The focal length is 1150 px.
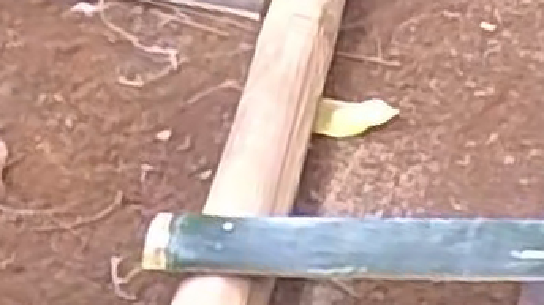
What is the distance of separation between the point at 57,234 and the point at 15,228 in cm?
3.0

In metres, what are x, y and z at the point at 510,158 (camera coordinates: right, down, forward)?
(0.159, 0.004, 0.757)

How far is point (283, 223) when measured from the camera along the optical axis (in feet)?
2.13

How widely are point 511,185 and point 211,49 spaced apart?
0.28 m

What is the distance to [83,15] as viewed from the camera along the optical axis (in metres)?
0.96

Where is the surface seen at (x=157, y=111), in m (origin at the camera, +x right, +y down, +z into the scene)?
(-0.084, -0.030, 0.856)

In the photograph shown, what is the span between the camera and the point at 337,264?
0.63 meters

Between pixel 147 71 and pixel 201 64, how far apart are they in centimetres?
4.2

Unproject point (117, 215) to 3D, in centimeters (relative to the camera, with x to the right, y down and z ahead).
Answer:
(-10.2, 4.2, 78.3)

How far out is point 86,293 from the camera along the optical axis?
2.394ft

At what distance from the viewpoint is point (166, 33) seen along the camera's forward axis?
0.92 m

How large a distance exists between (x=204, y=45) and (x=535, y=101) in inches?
10.51

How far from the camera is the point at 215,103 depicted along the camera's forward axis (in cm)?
84.8

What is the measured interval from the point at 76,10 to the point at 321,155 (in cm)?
29.0

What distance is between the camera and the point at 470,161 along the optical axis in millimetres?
755

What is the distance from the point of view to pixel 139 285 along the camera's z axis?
2.369 ft

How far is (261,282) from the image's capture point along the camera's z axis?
2.134 ft
